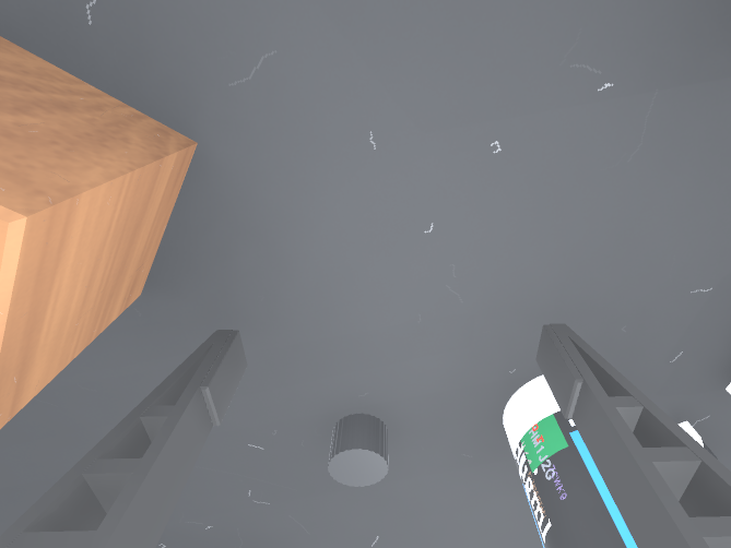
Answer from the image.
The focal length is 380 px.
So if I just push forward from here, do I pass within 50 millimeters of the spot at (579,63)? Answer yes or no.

no

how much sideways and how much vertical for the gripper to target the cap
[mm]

left: 11 millimeters, then down: 42 millimeters

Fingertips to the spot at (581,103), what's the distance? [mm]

80 millimeters

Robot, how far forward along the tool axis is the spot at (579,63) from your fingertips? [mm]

12 millimeters

